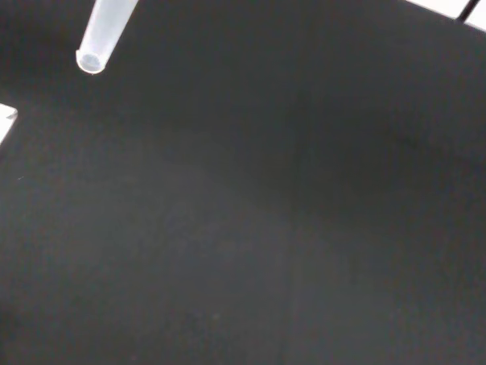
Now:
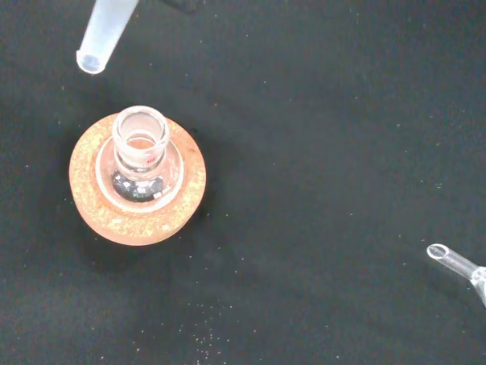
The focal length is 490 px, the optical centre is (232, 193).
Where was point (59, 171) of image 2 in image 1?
out of view
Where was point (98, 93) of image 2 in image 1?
out of view
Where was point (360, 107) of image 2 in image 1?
[139, 259]
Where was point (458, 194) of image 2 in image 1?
[234, 321]
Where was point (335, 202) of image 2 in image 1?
[117, 351]
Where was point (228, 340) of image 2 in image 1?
out of view
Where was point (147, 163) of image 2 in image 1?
out of view
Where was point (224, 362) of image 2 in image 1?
out of view
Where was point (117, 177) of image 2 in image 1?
out of view
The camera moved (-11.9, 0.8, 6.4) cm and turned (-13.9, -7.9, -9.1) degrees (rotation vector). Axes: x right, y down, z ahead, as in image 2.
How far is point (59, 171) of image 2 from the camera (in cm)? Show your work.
In image 1: out of view, so can't triangulate
Depth ≈ 30.7 cm
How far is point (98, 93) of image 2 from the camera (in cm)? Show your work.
In image 1: out of view, so can't triangulate
Depth ≈ 32.6 cm
